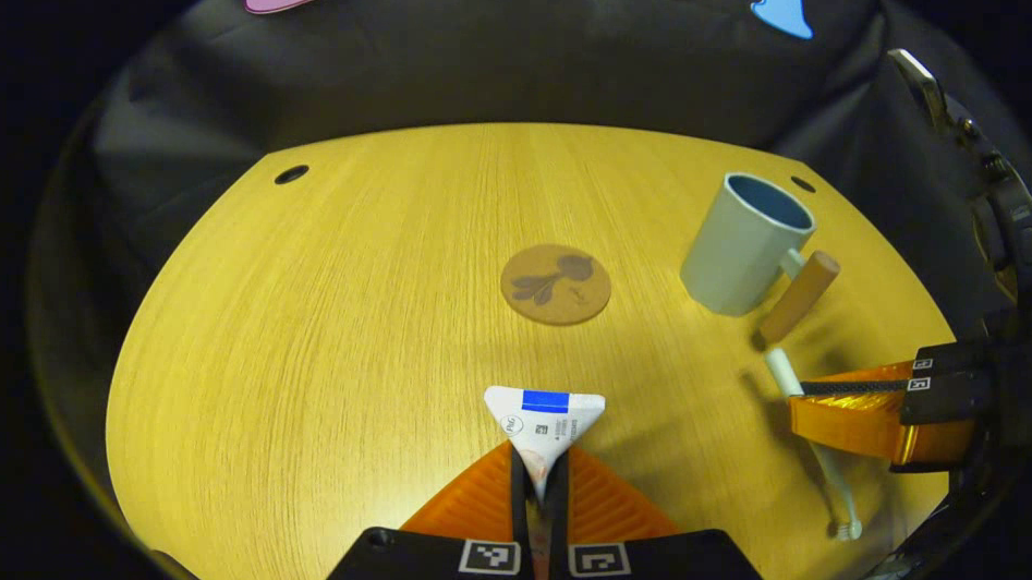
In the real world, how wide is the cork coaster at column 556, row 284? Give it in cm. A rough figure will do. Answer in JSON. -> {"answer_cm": 9}
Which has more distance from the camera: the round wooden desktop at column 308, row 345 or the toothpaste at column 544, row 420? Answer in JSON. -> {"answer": "round wooden desktop"}
